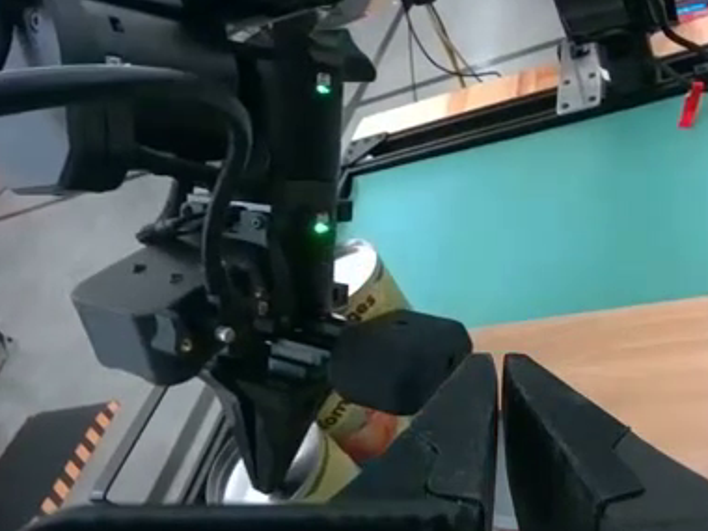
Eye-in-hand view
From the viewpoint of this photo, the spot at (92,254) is 361 centimetres away.
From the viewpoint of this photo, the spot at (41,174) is 20 centimetres away.
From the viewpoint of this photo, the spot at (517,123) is 70 centimetres away.
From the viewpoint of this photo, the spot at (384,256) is 65 centimetres away.
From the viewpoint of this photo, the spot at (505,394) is 9 centimetres away.
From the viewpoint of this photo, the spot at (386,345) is 24 centimetres away.
